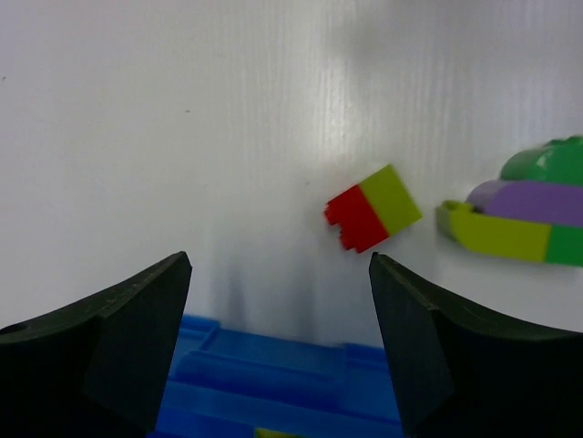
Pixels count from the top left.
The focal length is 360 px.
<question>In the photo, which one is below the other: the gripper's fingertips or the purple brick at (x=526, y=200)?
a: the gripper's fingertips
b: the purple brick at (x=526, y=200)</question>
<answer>a</answer>
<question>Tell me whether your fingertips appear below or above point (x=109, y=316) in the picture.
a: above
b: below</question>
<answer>a</answer>
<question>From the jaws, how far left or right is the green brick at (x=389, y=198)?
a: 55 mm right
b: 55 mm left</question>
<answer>a</answer>
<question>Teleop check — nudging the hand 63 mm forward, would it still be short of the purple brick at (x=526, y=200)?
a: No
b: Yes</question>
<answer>a</answer>
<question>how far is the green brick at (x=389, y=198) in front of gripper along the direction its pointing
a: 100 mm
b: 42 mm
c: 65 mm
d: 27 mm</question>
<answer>b</answer>
